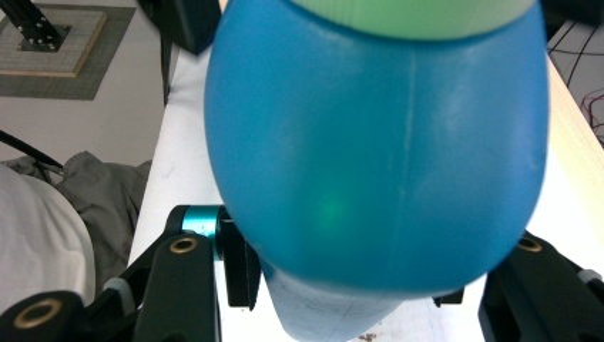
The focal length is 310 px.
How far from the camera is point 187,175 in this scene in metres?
0.366

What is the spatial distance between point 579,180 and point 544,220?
100 mm

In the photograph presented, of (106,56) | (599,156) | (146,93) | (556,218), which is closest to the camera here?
(556,218)

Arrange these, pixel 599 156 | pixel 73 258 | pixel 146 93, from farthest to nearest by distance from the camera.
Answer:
1. pixel 146 93
2. pixel 599 156
3. pixel 73 258

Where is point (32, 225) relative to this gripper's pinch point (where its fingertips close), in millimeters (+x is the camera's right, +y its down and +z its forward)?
(-279, 49, 196)

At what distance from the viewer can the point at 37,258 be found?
0.300 meters

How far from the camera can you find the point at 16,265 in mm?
282

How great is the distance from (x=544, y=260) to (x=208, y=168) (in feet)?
1.143

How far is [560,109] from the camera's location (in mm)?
450

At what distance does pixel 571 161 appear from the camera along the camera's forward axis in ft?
1.328

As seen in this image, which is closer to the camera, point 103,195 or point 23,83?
point 103,195

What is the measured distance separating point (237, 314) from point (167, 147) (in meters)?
0.217

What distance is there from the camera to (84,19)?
5.140 feet

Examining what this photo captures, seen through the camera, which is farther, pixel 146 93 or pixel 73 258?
pixel 146 93

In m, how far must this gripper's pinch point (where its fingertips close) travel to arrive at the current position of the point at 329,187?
0.067

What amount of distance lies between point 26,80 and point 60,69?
15.1 cm

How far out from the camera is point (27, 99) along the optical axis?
4.381 feet

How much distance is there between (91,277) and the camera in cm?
32.9

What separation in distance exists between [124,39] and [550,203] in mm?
1788

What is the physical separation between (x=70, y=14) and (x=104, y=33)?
23.7cm

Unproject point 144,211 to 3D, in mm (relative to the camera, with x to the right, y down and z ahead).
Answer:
(-175, 46, 344)

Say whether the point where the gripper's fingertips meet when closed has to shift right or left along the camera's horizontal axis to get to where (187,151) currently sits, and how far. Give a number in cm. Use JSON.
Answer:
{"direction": "left", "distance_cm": 15.0}

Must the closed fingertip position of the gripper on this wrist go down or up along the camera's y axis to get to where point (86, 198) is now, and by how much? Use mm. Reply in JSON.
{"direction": "down", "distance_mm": 27}

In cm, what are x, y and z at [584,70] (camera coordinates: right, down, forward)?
(129.6, -45.8, 140.9)

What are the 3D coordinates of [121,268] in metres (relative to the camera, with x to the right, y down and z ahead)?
(-0.211, 0.115, 0.362)

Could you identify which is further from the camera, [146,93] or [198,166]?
[146,93]

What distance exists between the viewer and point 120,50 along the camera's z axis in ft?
4.866
